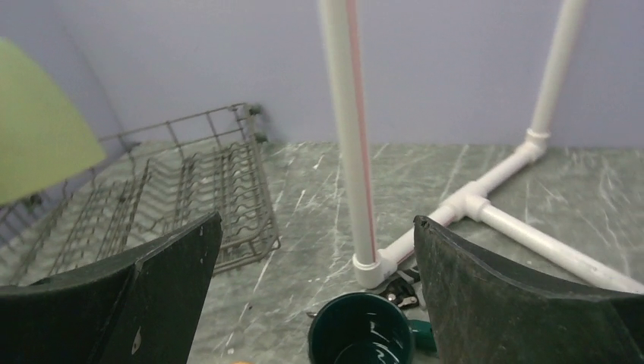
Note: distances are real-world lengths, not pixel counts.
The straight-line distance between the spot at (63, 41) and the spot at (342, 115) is 78.8 cm.
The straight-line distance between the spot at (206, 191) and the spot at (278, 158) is 15.6 cm.
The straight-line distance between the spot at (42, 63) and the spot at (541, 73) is 95.1 cm.
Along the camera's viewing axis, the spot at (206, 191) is 62.3 cm out.
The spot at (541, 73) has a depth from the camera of 51.8 cm.
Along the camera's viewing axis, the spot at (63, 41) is 71.5 cm out.
